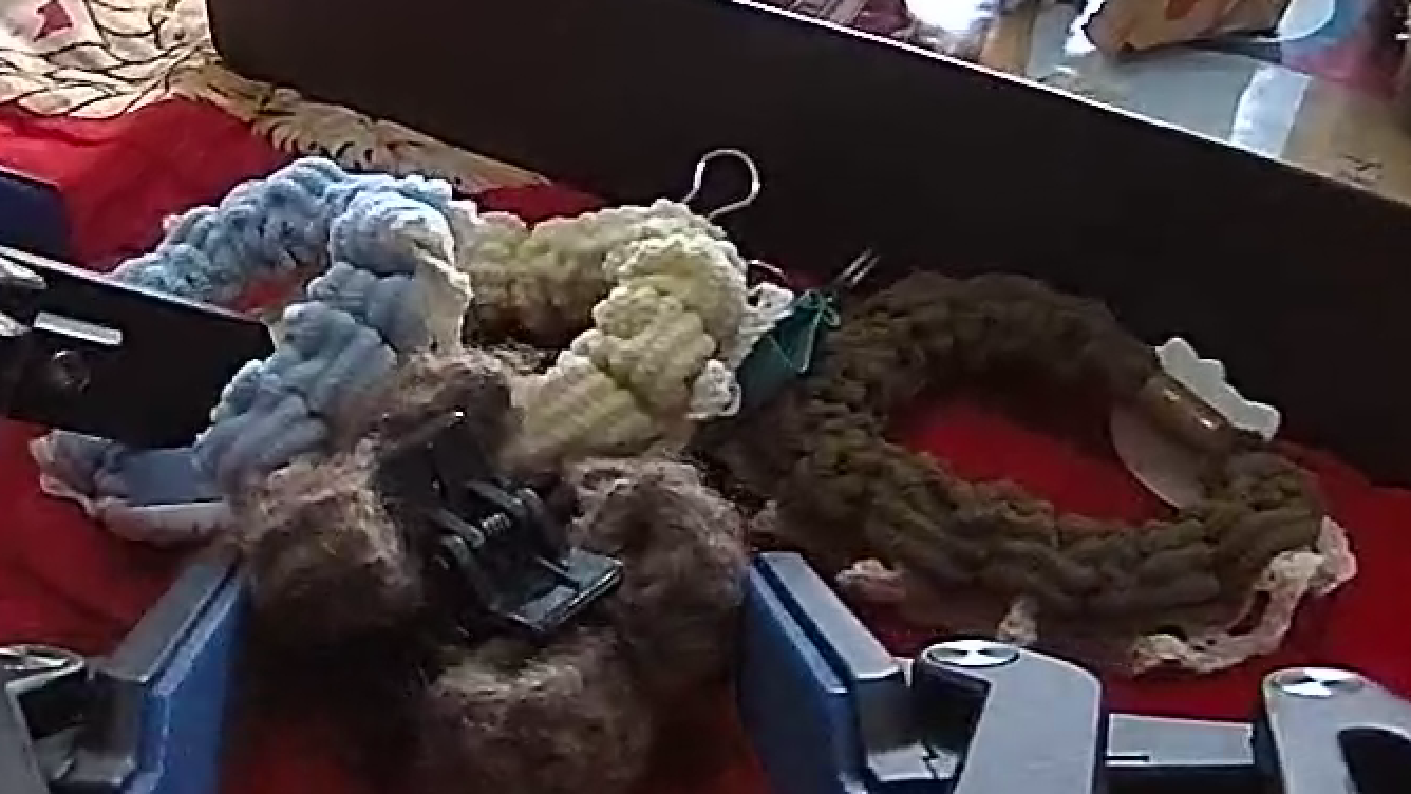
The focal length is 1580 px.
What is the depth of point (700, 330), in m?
0.187
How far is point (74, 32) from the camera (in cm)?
31.3
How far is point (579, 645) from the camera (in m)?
0.132
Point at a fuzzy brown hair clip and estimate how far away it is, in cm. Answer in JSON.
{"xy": [389, 573], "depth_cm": 13.0}
